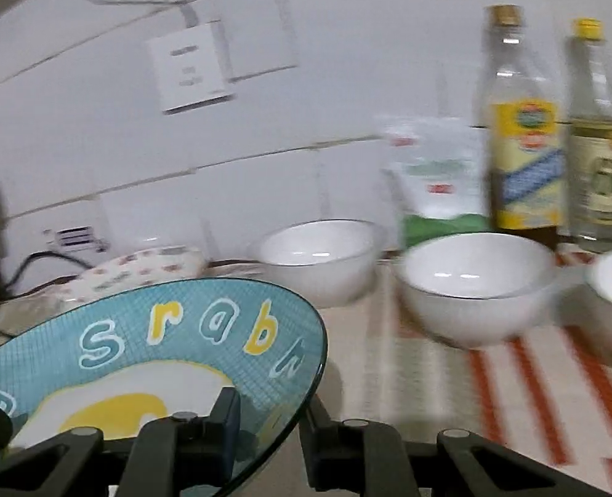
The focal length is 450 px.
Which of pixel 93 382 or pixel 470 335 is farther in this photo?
pixel 470 335

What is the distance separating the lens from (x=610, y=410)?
22.8 centimetres

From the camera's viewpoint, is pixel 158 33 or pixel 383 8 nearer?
pixel 383 8

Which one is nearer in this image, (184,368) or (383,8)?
(184,368)

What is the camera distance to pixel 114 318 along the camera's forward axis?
228mm

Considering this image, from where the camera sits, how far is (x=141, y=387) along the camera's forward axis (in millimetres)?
191

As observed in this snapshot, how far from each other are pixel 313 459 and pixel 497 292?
302mm

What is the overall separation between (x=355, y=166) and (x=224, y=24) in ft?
0.732

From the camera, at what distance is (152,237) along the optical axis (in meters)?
0.589

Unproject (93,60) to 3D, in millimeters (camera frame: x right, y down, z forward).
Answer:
(-263, -249, 507)

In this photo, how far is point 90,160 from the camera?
1.839 feet

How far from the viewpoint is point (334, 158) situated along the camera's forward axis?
518 millimetres

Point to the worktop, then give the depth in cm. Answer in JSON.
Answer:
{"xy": [549, 401], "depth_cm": 25.1}

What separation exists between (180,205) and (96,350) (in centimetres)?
37.3

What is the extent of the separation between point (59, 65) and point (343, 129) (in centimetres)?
38.2

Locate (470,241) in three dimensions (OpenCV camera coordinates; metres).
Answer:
(0.140, -0.008, 0.373)

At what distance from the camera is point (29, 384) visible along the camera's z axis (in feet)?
0.627

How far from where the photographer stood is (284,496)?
224mm
